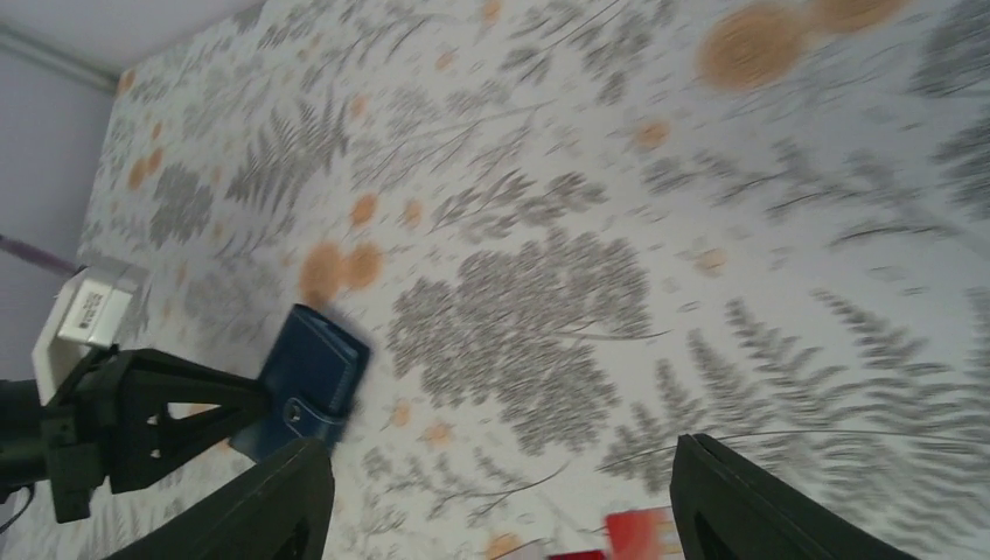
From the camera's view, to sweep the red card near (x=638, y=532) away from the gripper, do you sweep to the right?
yes

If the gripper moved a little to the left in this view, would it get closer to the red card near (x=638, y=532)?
no

